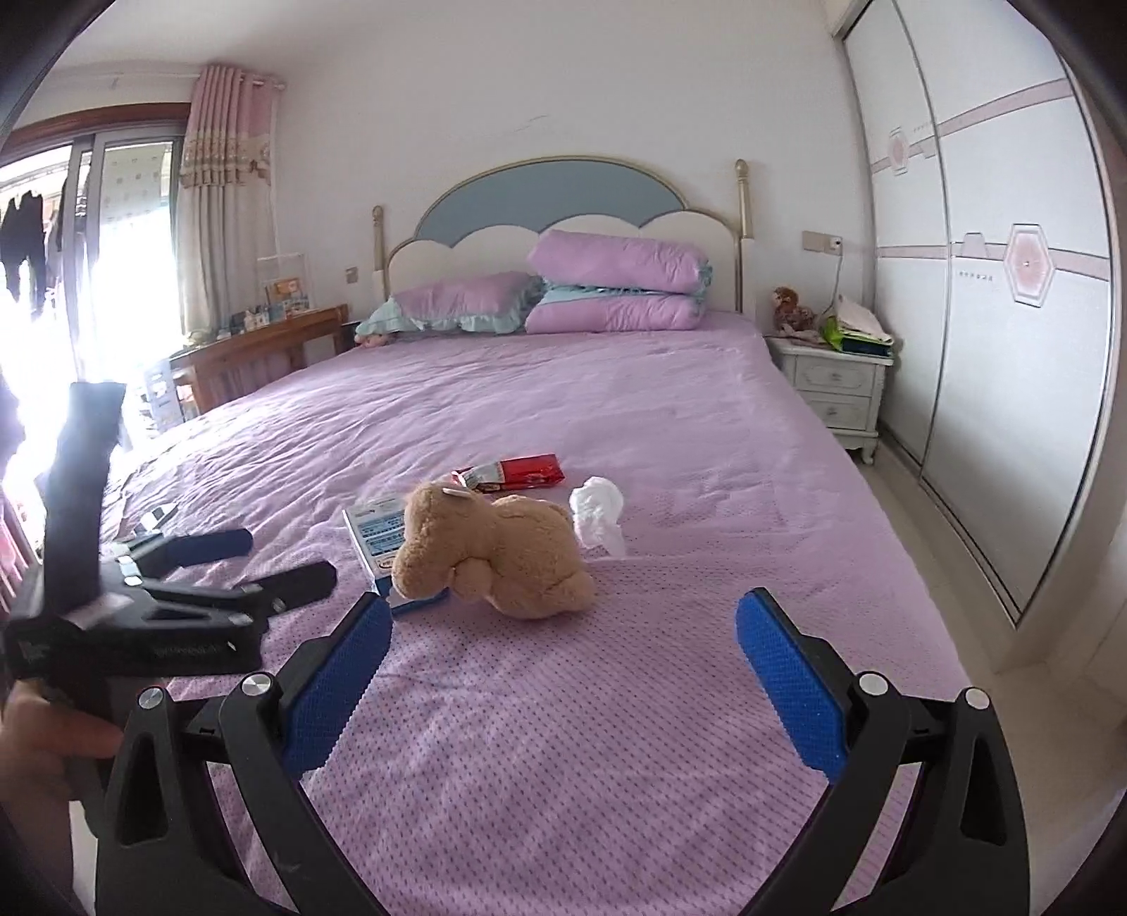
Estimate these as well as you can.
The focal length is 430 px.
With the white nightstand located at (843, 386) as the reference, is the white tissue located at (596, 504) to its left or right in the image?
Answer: left
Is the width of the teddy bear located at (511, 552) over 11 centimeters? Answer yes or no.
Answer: no
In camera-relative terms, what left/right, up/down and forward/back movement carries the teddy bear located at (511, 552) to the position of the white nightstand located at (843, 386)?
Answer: right 110.7 centimeters, up 38.2 centimeters and forward 113.4 centimeters
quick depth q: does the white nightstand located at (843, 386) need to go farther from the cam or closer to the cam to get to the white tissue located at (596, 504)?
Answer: closer
